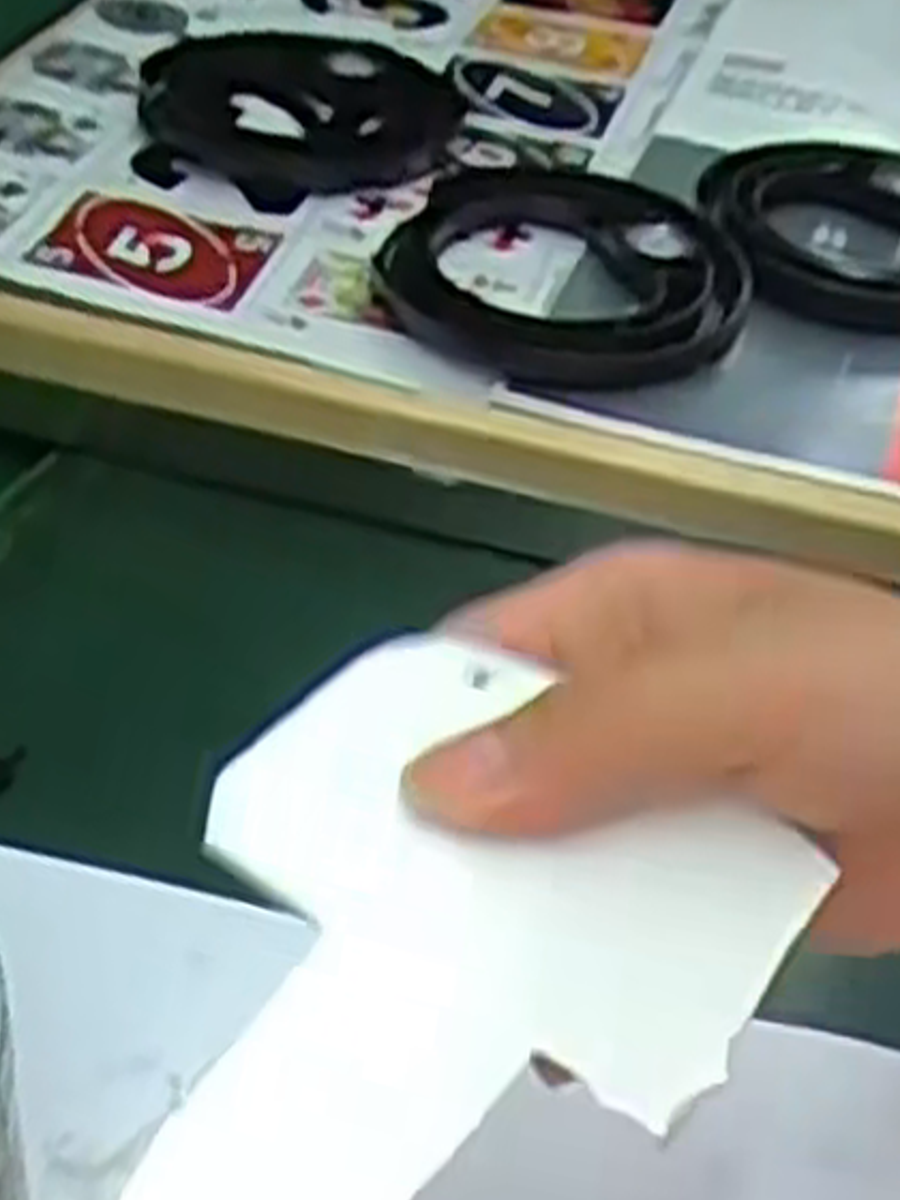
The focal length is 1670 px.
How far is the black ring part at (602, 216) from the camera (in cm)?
59.7
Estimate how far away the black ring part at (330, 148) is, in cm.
66.3
